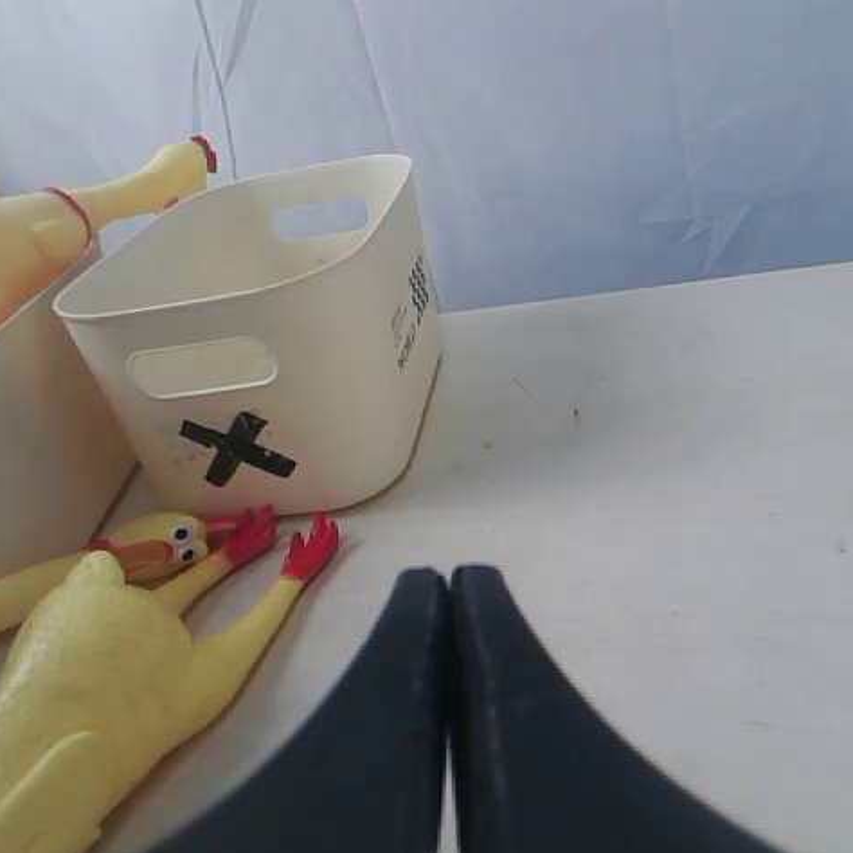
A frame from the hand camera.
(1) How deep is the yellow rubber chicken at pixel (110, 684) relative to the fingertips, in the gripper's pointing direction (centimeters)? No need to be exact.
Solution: 18
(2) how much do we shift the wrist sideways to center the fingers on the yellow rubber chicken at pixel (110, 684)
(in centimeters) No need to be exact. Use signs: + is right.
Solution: -13
